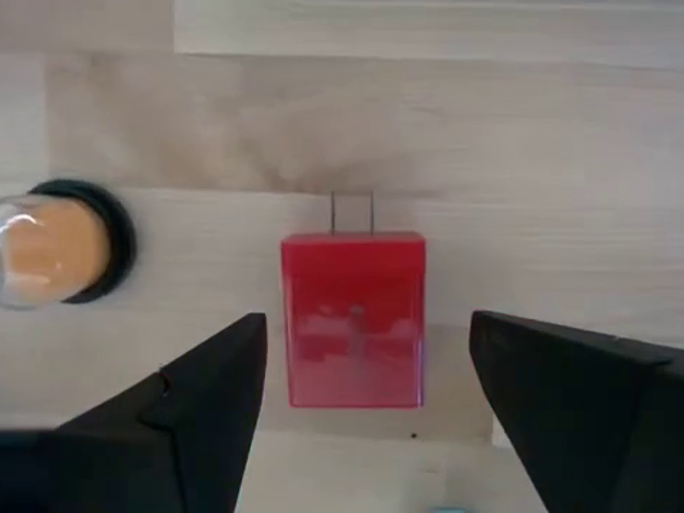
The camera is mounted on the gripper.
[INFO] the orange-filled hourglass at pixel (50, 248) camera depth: 14 centimeters.
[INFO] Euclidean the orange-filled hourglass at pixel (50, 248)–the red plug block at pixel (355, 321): 10 centimeters.
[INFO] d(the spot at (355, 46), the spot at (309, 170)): 5 centimeters.
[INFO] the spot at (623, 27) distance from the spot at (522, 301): 10 centimeters.
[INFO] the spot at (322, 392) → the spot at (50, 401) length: 12 centimeters.
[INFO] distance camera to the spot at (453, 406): 18 centimeters.
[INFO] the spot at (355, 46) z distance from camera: 16 centimeters.
